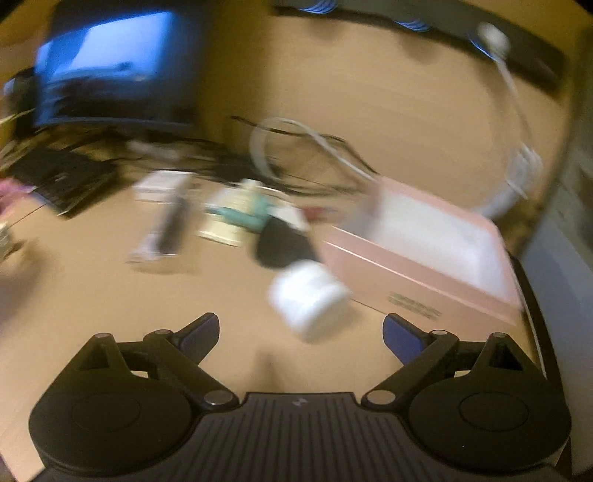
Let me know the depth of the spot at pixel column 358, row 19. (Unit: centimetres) 31.4
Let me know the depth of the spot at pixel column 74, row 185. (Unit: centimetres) 31.4
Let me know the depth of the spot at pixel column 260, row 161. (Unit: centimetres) 41.1
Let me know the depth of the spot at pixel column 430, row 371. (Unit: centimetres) 6.5
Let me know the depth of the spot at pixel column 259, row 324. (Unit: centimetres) 23.2
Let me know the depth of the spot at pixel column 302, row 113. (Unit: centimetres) 43.7
